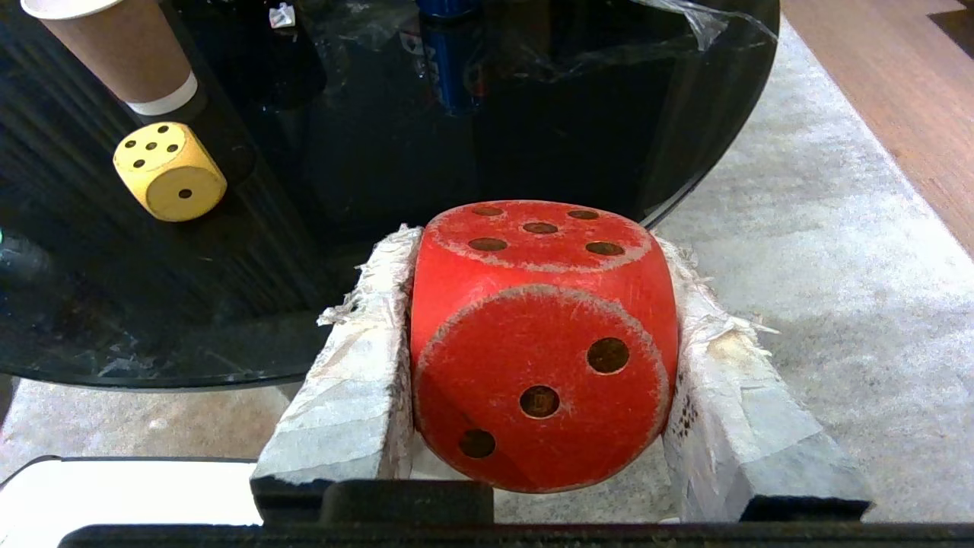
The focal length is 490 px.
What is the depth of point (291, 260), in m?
0.328
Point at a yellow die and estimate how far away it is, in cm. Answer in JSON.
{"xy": [173, 180], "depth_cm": 32.0}
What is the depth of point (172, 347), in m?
0.298
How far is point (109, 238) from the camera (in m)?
0.346
